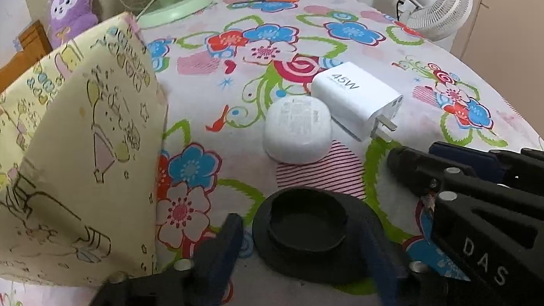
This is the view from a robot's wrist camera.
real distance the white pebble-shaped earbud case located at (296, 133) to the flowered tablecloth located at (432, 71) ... 20.0 cm
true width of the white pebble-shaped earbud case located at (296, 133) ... 4.4 cm
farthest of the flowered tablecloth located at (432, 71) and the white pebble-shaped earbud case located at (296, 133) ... The flowered tablecloth
